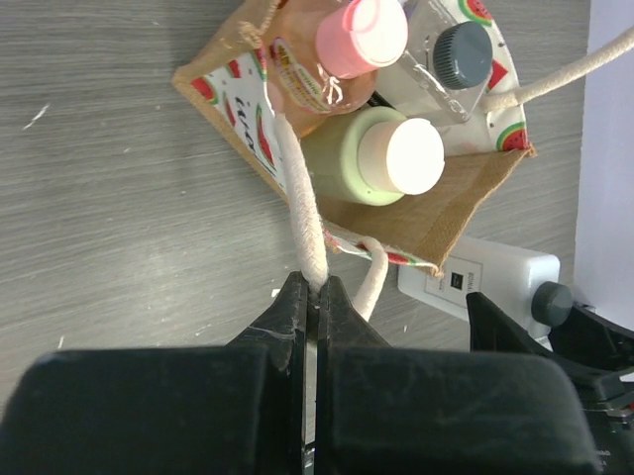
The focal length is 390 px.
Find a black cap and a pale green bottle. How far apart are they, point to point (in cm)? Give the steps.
Black cap: pixel (463, 49), depth ≈ 21.4 cm
Pale green bottle: pixel (372, 155), depth ≈ 24.4 cm
Offset in the image plane ≈ 7.0 cm
Depth offset = 24.4 - 21.4 = 3.0 cm
Distance = sqrt(offset in the image plane^2 + depth offset^2) = sqrt(7.0^2 + 3.0^2) = 7.6 cm
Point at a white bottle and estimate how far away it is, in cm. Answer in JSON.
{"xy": [507, 272], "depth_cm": 32.1}
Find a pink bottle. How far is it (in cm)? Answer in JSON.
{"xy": [329, 47], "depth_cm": 19.0}
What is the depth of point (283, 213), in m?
0.377
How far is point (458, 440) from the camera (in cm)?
3.0
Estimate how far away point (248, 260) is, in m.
0.368
